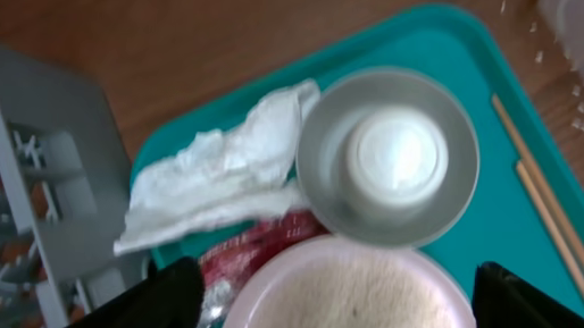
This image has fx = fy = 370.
How far must the jaws travel forward to reach the level of the small bowl at column 363, row 213? No need to be exact. Write numbers in words. five inches
Which direction, left or right, aligns the end effector with the small bowl at column 363, row 213? right
